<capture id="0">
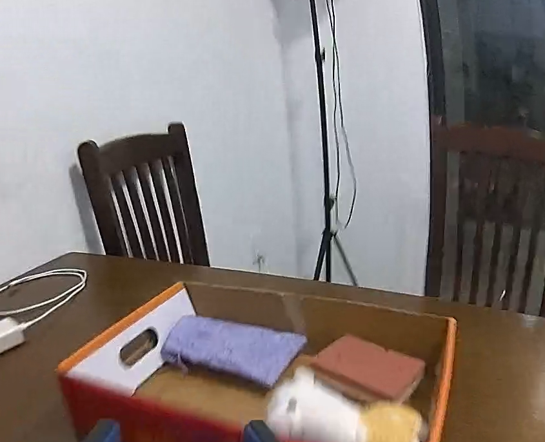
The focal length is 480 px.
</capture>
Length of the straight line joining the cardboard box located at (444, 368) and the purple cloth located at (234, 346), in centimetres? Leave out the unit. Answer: 22
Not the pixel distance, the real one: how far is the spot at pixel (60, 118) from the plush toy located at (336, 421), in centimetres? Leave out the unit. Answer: 89
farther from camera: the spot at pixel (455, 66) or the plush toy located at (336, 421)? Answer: spot at pixel (455, 66)
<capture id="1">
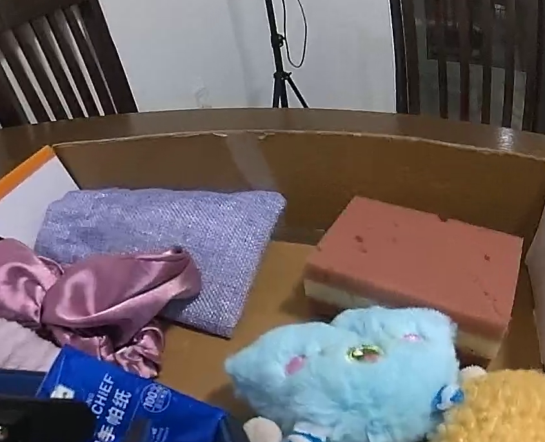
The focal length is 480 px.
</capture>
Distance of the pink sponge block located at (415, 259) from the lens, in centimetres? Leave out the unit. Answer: 22
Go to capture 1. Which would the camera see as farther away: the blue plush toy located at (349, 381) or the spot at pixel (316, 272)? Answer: spot at pixel (316, 272)
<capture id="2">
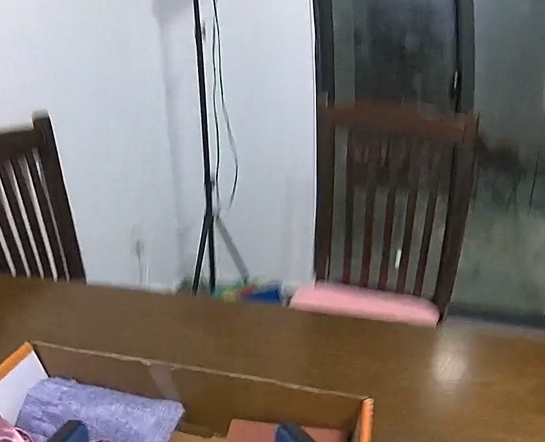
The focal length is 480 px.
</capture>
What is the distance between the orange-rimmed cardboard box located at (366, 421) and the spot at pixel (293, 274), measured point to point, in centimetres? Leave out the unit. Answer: 174
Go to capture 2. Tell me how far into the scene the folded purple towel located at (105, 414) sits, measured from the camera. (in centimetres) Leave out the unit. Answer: 37
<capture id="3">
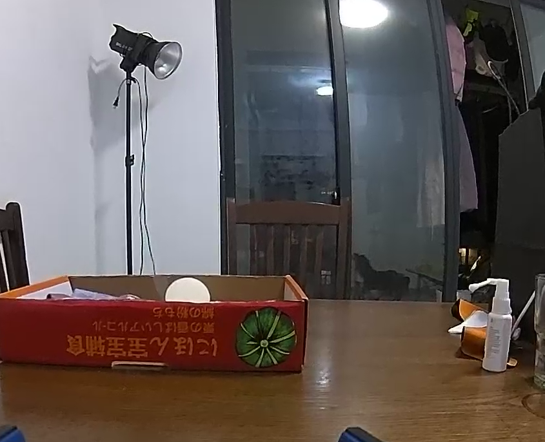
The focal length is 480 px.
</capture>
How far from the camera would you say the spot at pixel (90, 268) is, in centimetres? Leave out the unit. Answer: 212
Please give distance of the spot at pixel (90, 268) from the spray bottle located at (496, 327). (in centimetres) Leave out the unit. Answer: 199
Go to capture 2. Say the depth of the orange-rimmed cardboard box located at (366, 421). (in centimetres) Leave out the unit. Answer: 33
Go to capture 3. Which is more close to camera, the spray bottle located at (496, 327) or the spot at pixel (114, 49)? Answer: spray bottle located at (496, 327)
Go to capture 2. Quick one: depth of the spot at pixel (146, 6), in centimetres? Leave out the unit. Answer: 167
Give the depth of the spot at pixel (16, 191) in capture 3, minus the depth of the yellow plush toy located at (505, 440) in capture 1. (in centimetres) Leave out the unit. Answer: 129
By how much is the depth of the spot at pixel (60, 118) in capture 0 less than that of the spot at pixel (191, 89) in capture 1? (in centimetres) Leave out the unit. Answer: 56
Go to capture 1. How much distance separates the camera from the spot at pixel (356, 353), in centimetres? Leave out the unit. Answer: 15
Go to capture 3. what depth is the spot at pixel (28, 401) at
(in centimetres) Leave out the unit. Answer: 33
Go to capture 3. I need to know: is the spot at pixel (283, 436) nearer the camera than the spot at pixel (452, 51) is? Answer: yes
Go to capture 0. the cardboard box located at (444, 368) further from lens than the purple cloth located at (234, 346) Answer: no
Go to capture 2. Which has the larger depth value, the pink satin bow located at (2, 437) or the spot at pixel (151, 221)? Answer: spot at pixel (151, 221)
